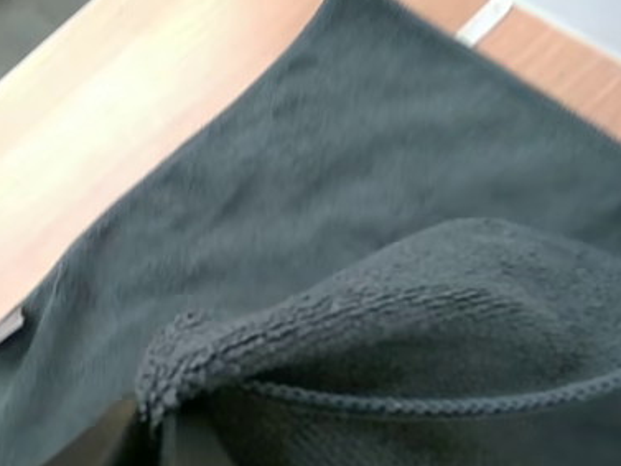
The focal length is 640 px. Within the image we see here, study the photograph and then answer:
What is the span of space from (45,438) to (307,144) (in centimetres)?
20.3

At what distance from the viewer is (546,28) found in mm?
346

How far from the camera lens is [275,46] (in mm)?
378

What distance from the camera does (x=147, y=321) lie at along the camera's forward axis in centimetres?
32.0

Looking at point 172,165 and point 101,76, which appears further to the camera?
point 101,76

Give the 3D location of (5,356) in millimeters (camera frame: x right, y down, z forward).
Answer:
(-164, 67, 325)

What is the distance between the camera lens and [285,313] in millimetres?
127

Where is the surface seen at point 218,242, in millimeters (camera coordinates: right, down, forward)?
(-49, 5, 331)

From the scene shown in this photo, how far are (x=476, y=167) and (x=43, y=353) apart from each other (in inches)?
9.33

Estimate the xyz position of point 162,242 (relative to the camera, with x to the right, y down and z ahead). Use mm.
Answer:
(-80, 5, 337)

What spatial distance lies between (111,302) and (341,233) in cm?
12.6

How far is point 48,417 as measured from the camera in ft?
1.009

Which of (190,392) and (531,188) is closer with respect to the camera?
(190,392)

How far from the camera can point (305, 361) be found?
12.8cm

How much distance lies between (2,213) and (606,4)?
340 mm

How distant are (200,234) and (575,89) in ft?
0.656

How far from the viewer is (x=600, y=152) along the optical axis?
1.019ft

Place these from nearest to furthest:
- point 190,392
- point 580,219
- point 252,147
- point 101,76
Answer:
1. point 190,392
2. point 580,219
3. point 252,147
4. point 101,76

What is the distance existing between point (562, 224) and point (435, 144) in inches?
2.78

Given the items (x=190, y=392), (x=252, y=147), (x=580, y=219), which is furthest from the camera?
(x=252, y=147)

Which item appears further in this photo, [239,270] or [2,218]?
[2,218]

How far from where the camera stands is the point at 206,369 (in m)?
0.110

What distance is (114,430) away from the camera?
0.295 feet
